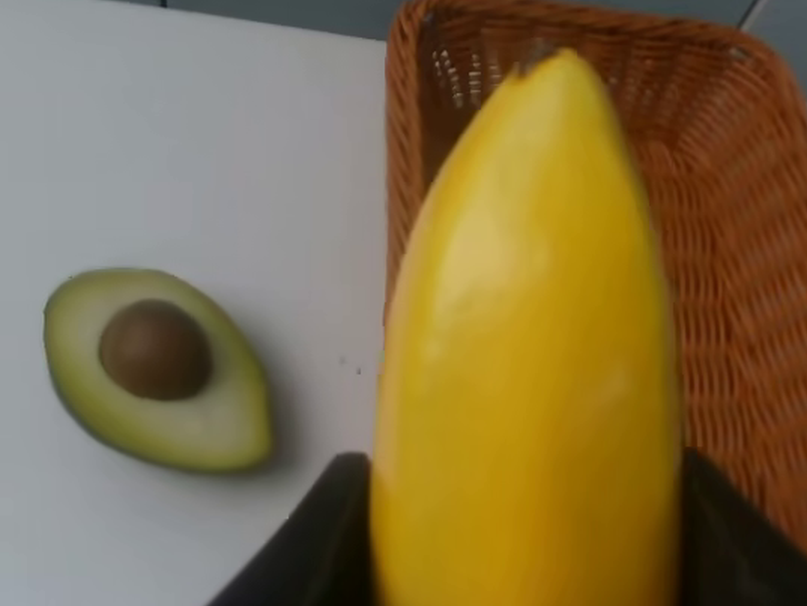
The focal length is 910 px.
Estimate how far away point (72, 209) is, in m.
0.382
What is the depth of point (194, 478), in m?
0.341
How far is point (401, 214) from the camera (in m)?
0.344
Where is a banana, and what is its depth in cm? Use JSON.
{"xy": [526, 346], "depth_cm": 8.0}
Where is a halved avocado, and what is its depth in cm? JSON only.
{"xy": [158, 367], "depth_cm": 31.7}
